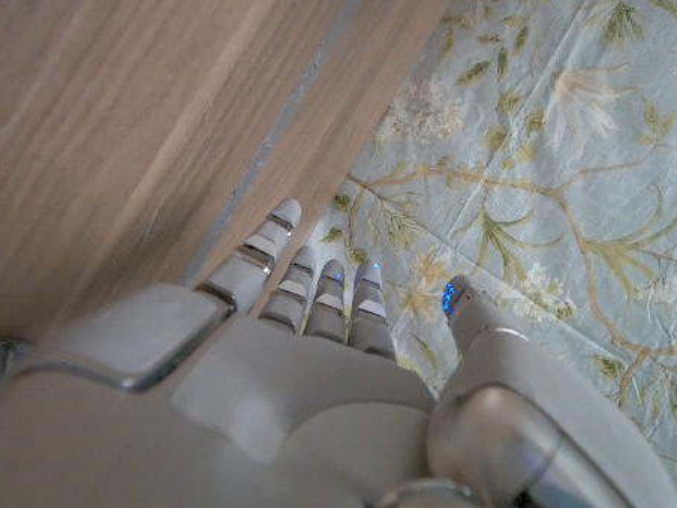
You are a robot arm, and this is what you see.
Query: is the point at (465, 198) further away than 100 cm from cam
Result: nope
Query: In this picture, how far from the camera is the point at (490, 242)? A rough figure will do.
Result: 46 cm
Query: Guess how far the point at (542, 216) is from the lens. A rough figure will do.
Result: 45 cm
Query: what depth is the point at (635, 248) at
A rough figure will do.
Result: 42 cm
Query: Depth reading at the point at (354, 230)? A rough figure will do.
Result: 51 cm
